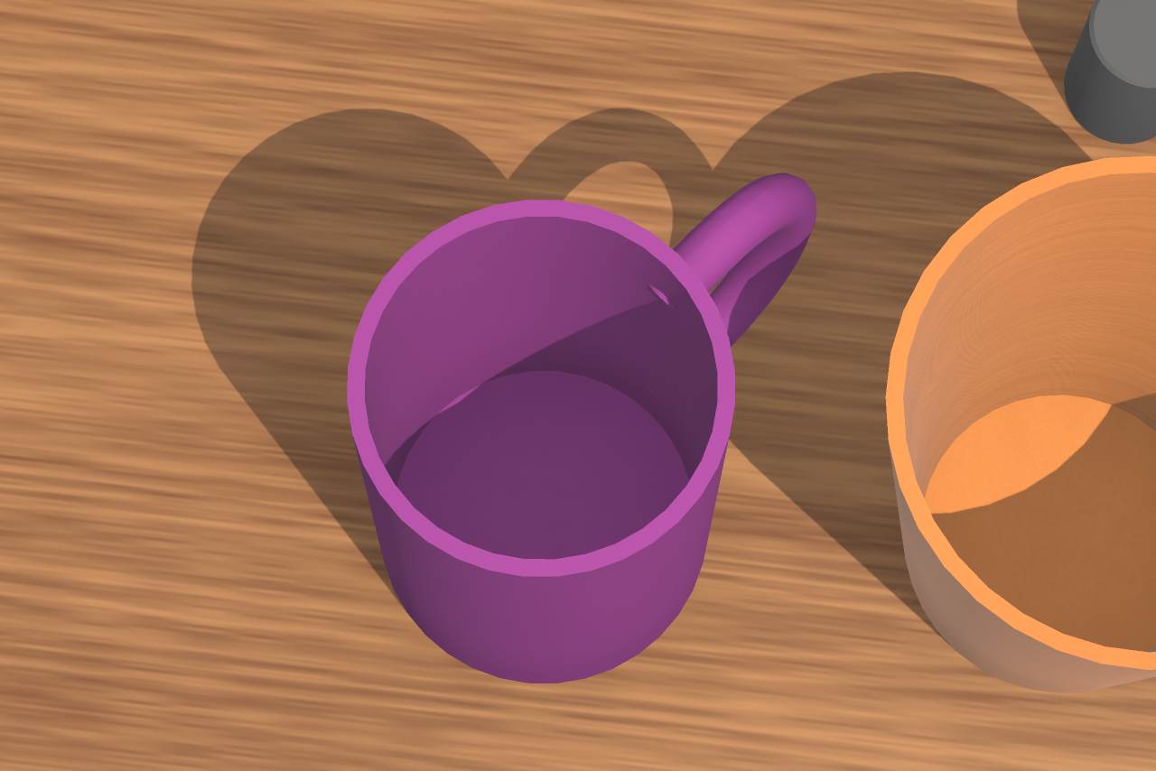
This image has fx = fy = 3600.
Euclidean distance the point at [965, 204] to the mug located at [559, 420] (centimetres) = 9.6
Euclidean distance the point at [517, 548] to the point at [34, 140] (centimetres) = 13.2
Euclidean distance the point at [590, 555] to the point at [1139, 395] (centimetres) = 15.7
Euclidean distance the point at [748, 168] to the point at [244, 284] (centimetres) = 10.6
